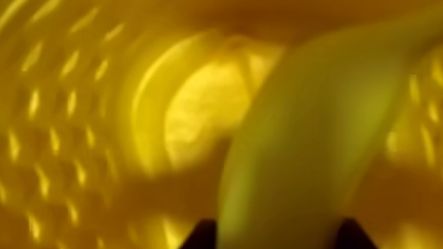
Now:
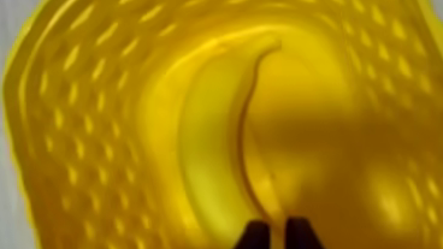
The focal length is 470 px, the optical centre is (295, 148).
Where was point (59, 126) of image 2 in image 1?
[15, 159]
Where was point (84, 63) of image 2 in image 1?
[50, 60]
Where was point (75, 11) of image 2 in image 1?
[36, 1]
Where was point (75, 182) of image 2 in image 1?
[38, 237]
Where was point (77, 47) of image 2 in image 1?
[40, 43]
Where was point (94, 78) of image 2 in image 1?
[62, 76]
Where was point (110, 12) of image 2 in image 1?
out of view
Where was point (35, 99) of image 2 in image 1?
out of view
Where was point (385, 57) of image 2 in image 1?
out of view
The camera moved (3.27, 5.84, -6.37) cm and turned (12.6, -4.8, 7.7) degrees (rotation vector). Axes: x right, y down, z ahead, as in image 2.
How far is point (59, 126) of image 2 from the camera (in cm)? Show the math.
Same point in image 1: (15, 159)
Lens distortion: too large to triangulate
Depth ~ 20.9 cm
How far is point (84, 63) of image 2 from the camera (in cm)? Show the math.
Same point in image 1: (50, 60)
Lens distortion: too large to triangulate
Depth ~ 22.3 cm
